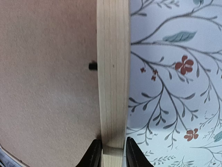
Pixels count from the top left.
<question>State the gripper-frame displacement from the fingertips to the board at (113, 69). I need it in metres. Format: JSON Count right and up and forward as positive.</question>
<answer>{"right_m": 0.000, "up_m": 0.062, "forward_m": 0.010}</answer>
